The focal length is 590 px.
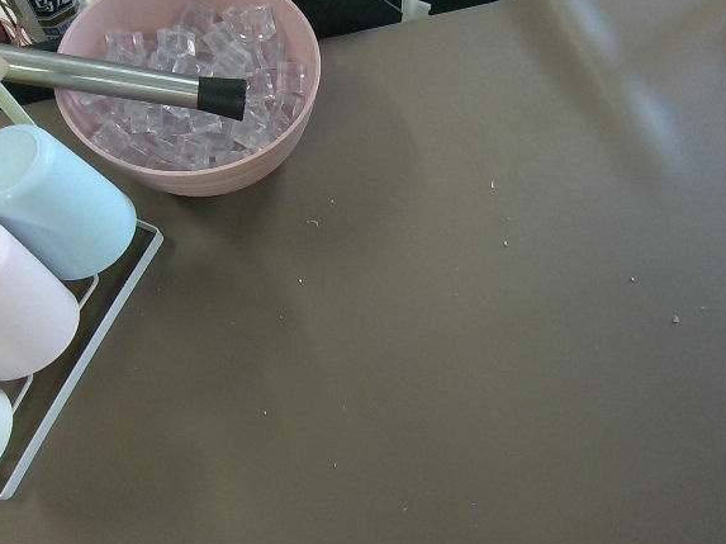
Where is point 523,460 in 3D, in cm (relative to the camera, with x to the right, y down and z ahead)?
(12.0, 14.1, 43.5)

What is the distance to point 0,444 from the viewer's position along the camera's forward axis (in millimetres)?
337

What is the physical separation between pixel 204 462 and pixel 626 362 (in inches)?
13.11

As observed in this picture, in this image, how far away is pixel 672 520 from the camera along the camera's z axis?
42.4 centimetres

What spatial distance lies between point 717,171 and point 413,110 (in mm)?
278

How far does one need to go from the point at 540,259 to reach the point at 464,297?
0.244 feet

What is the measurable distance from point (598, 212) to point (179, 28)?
0.375 metres

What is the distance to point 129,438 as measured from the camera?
1.418 feet

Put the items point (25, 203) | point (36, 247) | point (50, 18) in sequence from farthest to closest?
1. point (50, 18)
2. point (36, 247)
3. point (25, 203)

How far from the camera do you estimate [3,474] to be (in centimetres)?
41.9

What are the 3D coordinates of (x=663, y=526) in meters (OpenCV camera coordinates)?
(0.220, 0.186, 0.422)

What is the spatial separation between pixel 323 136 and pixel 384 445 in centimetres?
27.1

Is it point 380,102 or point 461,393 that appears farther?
point 380,102

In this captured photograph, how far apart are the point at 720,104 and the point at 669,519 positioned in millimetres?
374

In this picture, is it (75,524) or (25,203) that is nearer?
(25,203)

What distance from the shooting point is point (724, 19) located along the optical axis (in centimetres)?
57.1

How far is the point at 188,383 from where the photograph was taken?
17.63 inches

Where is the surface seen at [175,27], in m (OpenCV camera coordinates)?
(-0.145, -0.189, 0.462)

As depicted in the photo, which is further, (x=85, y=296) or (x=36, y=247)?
(x=85, y=296)

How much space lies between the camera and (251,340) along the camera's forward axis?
46.2 centimetres

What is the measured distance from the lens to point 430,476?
429mm

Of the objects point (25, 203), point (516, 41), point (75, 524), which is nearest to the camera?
point (25, 203)

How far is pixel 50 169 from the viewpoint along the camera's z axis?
1.055ft
